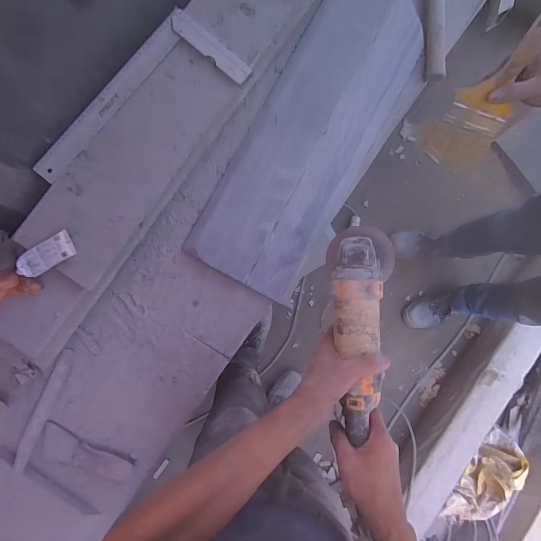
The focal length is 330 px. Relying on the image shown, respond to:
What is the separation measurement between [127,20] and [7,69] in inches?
8.00

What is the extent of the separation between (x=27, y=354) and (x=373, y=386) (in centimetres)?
56.0

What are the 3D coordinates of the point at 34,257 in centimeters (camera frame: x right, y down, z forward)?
(-36.9, -2.0, 51.3)

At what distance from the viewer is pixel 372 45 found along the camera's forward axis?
2.013ft

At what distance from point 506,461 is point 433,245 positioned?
2.611 ft

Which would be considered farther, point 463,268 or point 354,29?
point 463,268

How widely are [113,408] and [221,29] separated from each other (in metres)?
0.689

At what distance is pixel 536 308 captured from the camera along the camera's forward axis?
2.712ft

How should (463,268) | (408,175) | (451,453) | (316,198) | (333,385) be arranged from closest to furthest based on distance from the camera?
(333,385) < (316,198) < (451,453) < (463,268) < (408,175)

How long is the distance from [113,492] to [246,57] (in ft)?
2.598

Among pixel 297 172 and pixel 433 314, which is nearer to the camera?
pixel 297 172

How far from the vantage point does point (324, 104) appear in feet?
1.990

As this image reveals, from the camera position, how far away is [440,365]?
52.93 inches

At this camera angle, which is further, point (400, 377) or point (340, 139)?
point (400, 377)

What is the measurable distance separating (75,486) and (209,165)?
626 millimetres

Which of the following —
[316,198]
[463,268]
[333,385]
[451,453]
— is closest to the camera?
[333,385]

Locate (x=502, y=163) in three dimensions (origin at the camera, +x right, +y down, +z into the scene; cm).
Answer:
(97.6, -45.1, 138.1)

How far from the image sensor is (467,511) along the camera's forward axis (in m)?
1.151

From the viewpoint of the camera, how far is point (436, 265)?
1.329 metres

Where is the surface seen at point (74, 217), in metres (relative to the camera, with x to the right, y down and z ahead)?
(-0.315, -0.085, 0.527)

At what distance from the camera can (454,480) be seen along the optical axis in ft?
3.786

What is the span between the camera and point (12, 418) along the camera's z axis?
23.23 inches

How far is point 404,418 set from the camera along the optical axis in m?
1.261
